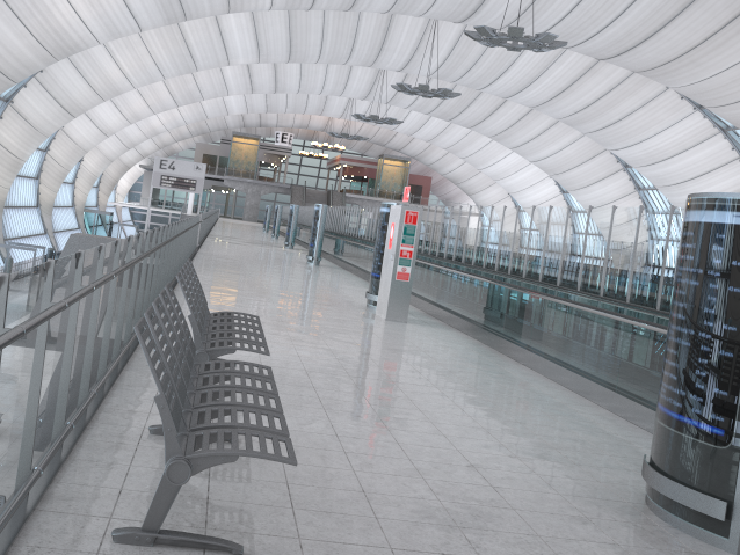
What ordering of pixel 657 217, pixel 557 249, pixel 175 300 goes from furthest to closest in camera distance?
pixel 557 249 > pixel 657 217 > pixel 175 300

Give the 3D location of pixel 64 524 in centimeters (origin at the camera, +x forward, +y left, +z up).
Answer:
(434, 128, -103)

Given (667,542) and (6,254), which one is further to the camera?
(6,254)

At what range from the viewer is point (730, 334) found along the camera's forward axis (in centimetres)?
559

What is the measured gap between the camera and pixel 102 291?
6.99 metres

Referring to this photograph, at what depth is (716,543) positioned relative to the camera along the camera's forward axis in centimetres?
557

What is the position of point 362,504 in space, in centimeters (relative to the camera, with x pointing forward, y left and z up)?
(535, 4, -116)

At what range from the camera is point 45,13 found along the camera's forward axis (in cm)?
4186

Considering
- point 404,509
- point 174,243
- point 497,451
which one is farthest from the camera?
point 174,243

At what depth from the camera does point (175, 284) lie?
55.5ft

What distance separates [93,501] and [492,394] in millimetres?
5709

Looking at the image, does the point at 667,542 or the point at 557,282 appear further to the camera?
the point at 557,282

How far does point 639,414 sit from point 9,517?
21.4ft

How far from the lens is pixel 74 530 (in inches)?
169

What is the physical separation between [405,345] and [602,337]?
9.97 ft

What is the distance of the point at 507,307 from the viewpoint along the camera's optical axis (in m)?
14.1

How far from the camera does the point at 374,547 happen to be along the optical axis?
468cm

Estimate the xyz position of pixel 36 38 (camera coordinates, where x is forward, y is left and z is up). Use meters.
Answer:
(43.09, 14.28, 10.22)

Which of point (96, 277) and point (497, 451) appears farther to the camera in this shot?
point (497, 451)

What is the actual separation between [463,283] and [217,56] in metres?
49.4

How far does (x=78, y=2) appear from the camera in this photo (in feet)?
138

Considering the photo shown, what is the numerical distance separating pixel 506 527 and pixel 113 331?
160 inches

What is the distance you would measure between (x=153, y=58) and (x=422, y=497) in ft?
192
